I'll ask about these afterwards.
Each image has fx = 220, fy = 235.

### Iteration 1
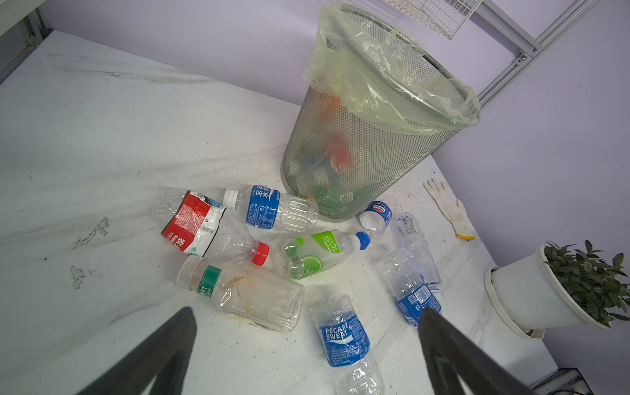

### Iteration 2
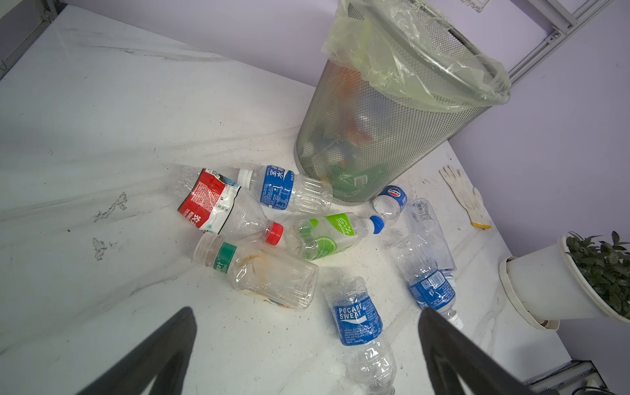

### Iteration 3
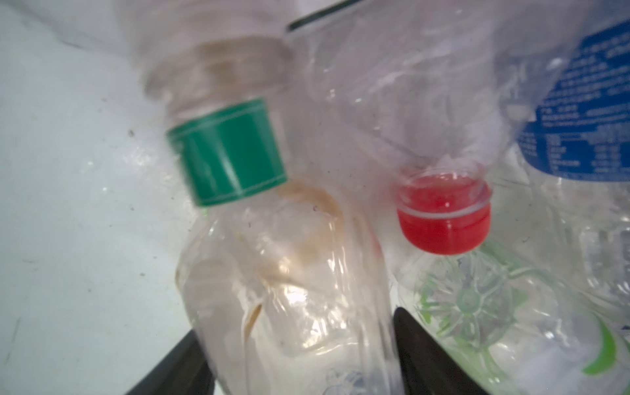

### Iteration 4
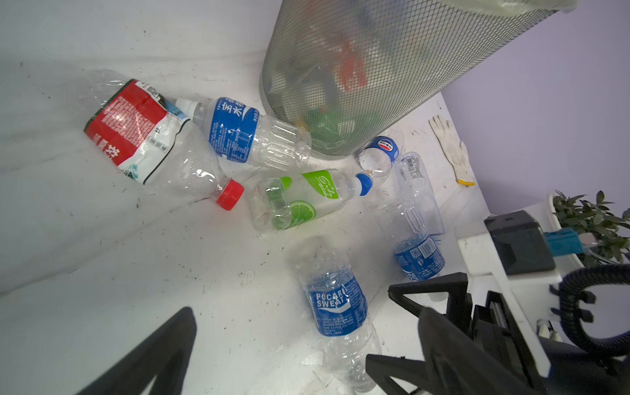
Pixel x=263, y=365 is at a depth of twenty-three centimetres.
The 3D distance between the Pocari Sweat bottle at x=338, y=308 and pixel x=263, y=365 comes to ten centimetres.
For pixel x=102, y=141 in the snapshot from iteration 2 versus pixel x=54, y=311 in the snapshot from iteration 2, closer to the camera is pixel x=54, y=311 in the snapshot from iteration 2.
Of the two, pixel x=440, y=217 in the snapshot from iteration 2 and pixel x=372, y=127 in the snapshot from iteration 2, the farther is pixel x=440, y=217 in the snapshot from iteration 2.
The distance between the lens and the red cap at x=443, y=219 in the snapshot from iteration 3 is eight centimetres.
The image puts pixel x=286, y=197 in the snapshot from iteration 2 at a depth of thirty-six centimetres.
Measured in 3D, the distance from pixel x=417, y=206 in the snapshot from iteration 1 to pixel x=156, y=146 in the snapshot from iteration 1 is sixty-five centimetres.
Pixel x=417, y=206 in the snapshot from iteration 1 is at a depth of sixty-five centimetres.
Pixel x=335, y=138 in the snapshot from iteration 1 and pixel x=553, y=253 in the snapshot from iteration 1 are fifty-nine centimetres apart.
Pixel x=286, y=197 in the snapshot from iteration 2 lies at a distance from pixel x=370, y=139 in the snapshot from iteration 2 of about fifteen centimetres.
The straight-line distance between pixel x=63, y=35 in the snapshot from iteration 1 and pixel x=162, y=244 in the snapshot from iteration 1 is forty-seven centimetres.
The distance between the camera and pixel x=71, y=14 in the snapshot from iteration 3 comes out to seven centimetres.
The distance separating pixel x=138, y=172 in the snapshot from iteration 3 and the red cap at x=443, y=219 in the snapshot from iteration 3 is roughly eleven centimetres.
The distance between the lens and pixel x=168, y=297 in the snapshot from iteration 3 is eleven centimetres.
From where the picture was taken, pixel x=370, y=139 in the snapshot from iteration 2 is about thirty-two centimetres away.
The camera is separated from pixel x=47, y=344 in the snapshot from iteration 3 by eleven centimetres.
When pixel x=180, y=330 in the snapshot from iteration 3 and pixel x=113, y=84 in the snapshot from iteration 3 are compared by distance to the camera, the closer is pixel x=113, y=84 in the snapshot from iteration 3.
